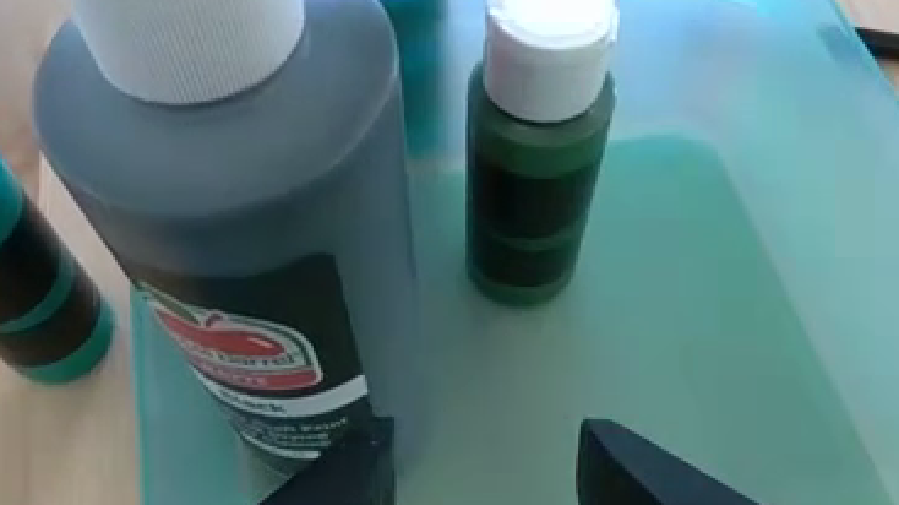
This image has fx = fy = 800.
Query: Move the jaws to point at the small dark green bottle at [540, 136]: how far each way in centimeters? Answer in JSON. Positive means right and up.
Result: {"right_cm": 1.8, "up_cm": 3.2}
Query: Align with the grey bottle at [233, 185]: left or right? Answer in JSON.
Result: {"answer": "left"}
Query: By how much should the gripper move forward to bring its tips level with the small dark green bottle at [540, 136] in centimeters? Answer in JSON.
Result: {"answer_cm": 8.3}
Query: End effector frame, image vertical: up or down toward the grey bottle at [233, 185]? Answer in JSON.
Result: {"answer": "up"}
